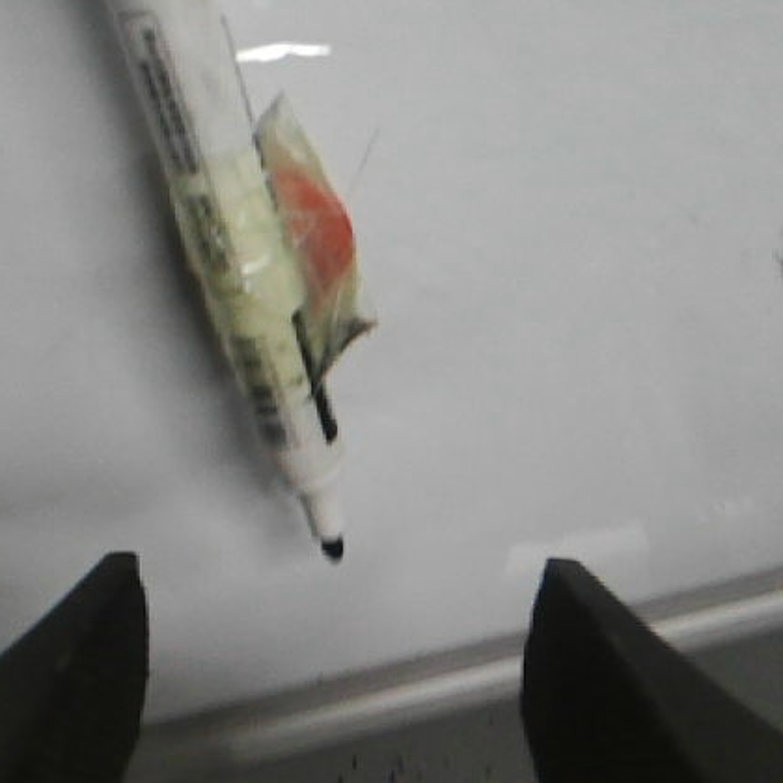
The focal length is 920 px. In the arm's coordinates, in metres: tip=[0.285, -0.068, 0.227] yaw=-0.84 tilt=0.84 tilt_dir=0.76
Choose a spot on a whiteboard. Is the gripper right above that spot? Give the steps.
Whiteboard: at (632, 178)
Going straight down, the gripper lands at: (330, 720)
Gap right in the picture ≈ 0.055 m
Gap up in the picture ≈ 0.089 m
Picture right, in the arm's axes = (cos(yaw), sin(yaw)) = (cos(-0.84), sin(-0.84)) = (0.667, -0.745)
Picture up, in the arm's axes = (-sin(yaw), cos(yaw)) = (0.745, 0.667)
Move = gap right × picture right + gap up × picture up = 0.055 × (0.667, -0.745) + 0.089 × (0.745, 0.667) = (0.103, 0.018) m
Target = tip + move = (0.285, -0.068) + (0.103, 0.018) = (0.388, -0.050) m
Length of the move = √(0.103² + 0.018²) = 0.105 m
Lined up (within 0.02 m)? 0.105 ≥ 0.02, so no
